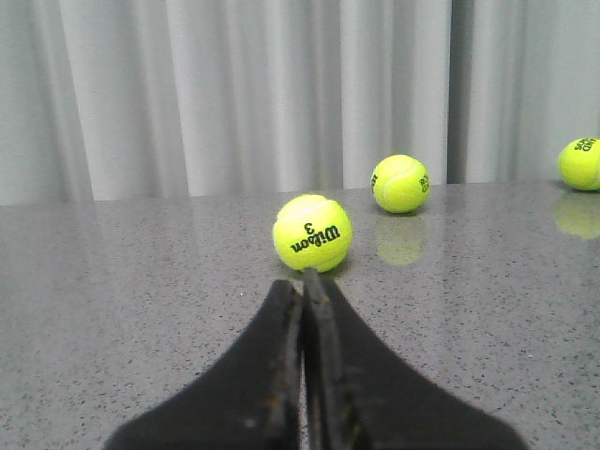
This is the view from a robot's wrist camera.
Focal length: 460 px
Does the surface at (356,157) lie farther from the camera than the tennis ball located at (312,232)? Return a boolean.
true

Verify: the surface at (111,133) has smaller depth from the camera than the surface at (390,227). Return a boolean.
false

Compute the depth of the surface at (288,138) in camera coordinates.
25 inches

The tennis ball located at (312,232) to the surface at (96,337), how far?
7 inches

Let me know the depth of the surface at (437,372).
10 inches

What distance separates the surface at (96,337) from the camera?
13 inches

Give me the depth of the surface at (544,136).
26 inches

